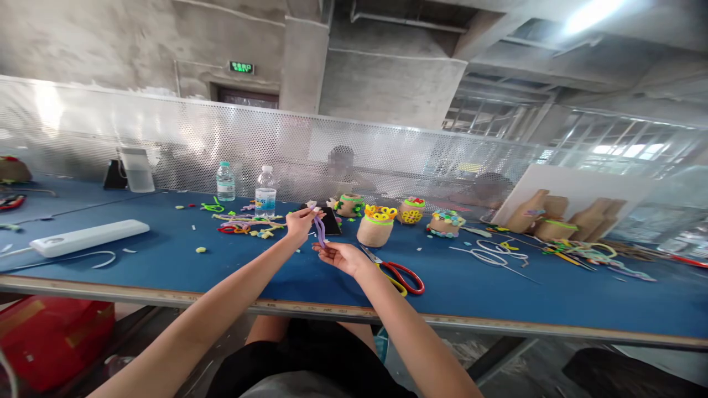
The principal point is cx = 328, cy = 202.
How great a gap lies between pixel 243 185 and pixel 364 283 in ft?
2.61

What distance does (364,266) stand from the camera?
12.94 inches

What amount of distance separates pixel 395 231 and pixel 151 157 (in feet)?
3.68

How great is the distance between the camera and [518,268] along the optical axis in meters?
0.51

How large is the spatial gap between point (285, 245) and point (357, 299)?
18.6 centimetres

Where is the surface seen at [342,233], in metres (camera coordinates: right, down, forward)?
(0.046, 0.137, 0.577)

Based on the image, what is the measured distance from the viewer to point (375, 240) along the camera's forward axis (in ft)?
1.64

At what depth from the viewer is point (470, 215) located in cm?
104.7

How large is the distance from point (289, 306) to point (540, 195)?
1110 mm

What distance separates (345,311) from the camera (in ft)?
0.99

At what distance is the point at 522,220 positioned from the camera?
0.79 metres

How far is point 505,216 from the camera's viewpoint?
34.24 inches

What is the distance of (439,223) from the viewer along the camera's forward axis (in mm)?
645

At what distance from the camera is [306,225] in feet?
1.31

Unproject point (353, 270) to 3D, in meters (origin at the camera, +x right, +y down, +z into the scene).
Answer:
(0.047, 0.174, 0.334)

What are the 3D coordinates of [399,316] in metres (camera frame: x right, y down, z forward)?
(0.109, 0.232, 0.267)

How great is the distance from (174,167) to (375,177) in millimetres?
1320

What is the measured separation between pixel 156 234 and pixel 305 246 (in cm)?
38.1
